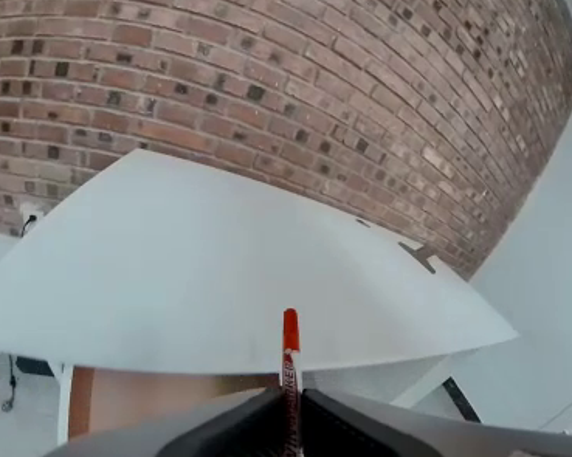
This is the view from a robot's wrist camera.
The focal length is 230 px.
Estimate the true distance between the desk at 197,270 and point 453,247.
around 1.393 m
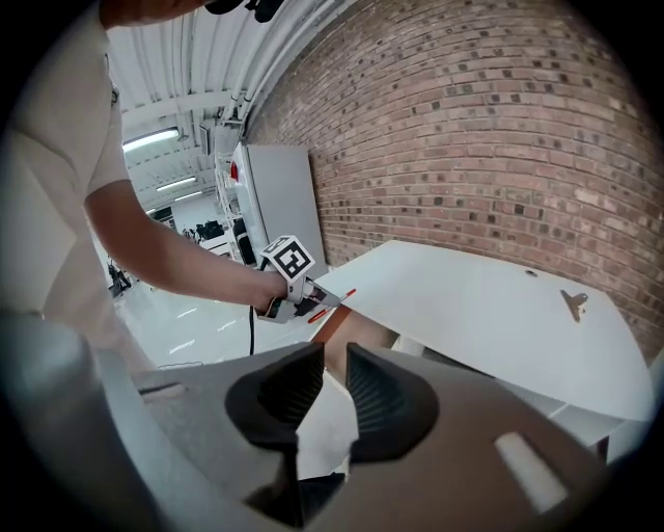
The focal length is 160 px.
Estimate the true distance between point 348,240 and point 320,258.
around 0.388 m
